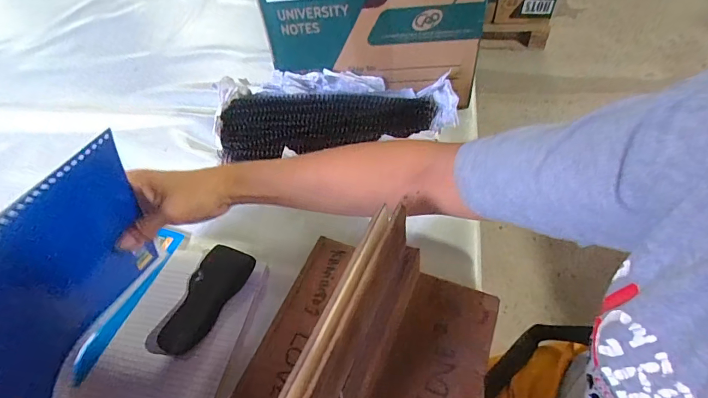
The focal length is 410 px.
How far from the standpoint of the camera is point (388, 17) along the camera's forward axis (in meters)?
0.483

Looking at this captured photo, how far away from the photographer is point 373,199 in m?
0.379

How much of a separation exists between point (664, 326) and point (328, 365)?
0.203m

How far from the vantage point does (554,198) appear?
280mm

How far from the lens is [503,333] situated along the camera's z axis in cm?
114.2

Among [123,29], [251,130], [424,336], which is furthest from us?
[123,29]

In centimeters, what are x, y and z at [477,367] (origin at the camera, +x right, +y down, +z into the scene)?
(10.7, 14.6, 35.9)

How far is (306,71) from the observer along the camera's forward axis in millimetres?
534

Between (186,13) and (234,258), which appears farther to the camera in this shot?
(186,13)

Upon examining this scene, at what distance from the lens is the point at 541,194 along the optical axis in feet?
0.932

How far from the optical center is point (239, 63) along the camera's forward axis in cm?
67.1

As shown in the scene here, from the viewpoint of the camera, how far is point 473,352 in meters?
0.366

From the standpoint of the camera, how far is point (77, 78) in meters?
0.691

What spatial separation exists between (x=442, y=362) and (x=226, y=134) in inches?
15.30

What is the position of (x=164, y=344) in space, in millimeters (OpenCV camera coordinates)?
(-187, 143, 408)

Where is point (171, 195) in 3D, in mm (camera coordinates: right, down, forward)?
(-161, -3, 365)

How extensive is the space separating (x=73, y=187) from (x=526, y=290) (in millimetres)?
1212

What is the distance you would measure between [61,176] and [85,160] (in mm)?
21

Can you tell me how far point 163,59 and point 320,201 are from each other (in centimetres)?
53.2

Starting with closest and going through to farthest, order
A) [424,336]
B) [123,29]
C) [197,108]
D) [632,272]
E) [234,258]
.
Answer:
[632,272]
[424,336]
[234,258]
[197,108]
[123,29]

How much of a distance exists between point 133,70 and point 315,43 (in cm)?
39.6

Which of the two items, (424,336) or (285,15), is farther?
(285,15)
